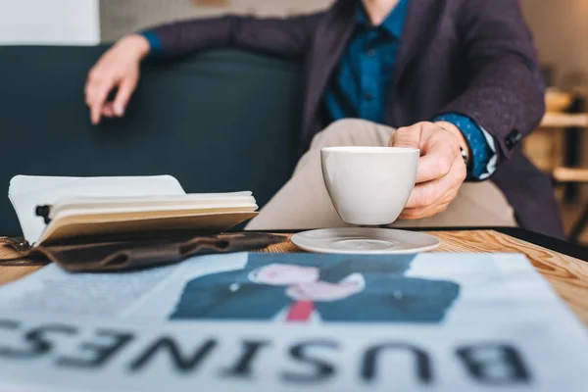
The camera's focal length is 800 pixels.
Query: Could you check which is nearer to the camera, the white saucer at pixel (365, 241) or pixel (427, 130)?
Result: the white saucer at pixel (365, 241)
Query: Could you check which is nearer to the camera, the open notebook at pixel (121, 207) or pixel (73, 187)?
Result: the open notebook at pixel (121, 207)
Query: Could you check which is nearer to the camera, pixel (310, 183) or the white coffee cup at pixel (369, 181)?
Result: the white coffee cup at pixel (369, 181)
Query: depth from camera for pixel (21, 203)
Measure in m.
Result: approx. 0.813 metres
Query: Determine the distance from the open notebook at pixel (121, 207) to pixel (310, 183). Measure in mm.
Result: approx. 398 millimetres
